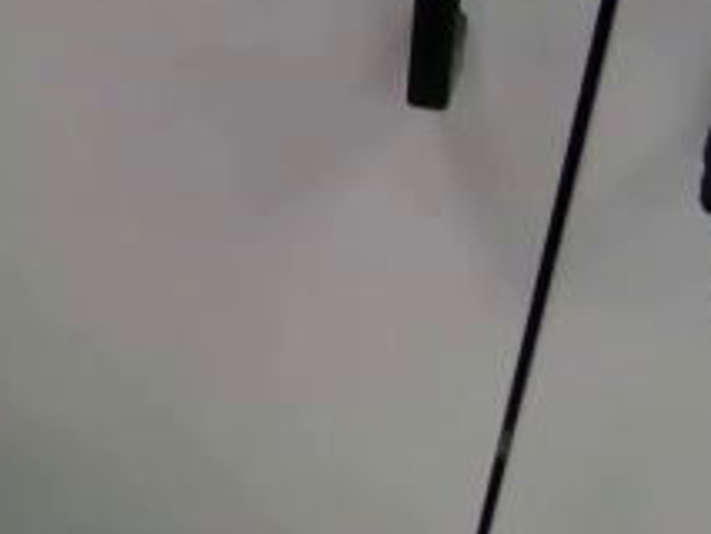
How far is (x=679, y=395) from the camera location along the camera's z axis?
1.053 feet

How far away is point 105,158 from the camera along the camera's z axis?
311 mm

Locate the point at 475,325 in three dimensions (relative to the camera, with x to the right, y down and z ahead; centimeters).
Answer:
(3.3, 1.6, 31.9)

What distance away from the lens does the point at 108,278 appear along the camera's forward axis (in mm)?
349

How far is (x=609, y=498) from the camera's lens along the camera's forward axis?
1.192 ft

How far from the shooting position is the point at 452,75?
0.234m

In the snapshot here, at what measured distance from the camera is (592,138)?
26.6cm

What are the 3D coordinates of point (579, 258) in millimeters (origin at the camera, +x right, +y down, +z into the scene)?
(57, -3, 294)

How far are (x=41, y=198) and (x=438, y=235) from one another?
0.409 ft

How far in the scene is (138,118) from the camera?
296 mm

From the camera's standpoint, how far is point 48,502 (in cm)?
47.0

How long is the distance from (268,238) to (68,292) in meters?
0.086

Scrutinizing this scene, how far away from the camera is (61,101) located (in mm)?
300

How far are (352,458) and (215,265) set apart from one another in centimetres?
9.2

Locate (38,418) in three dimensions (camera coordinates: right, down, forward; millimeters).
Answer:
(-125, 60, 424)

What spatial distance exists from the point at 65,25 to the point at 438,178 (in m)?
0.107

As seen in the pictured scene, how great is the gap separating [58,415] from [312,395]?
115 mm
